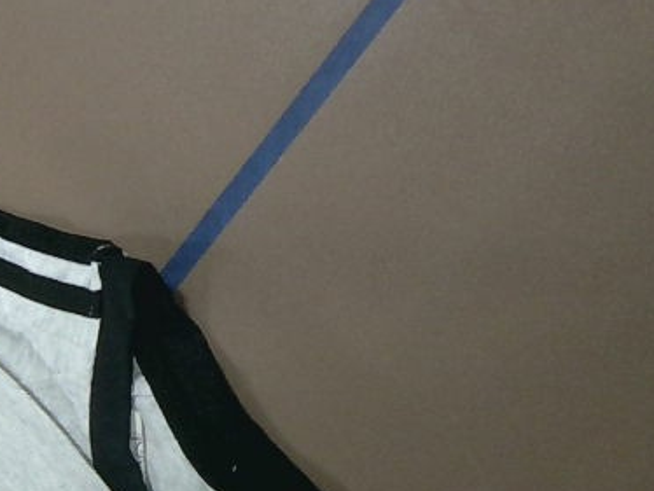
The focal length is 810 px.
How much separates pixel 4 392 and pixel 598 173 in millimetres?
243

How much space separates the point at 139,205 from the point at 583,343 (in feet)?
0.560

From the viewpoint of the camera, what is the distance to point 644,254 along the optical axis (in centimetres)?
24.1

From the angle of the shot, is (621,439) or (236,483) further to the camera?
(236,483)

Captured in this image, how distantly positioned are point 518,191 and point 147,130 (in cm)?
14.5

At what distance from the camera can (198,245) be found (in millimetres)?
300

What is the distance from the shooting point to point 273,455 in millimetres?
277

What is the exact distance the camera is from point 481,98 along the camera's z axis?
26.5cm

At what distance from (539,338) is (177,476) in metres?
0.138

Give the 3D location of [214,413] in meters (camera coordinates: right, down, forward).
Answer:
(-0.041, 0.061, 0.288)

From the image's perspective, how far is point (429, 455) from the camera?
256mm

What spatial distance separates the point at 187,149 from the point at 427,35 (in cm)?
9.8

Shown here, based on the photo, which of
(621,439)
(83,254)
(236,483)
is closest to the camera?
(621,439)

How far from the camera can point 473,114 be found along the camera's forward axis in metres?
0.266

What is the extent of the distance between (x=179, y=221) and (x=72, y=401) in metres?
0.085

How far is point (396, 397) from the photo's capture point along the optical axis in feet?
0.864

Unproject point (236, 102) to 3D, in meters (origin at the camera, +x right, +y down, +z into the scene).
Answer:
(-0.034, -0.053, 0.301)

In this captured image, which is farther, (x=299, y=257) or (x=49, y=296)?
(x=49, y=296)

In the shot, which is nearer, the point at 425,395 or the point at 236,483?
the point at 425,395

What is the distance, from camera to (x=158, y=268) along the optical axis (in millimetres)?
306

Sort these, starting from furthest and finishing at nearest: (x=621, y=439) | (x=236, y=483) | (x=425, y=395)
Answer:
(x=236, y=483) → (x=425, y=395) → (x=621, y=439)

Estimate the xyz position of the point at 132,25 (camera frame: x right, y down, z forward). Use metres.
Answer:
(-0.078, -0.088, 0.324)

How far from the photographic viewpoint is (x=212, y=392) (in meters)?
0.289
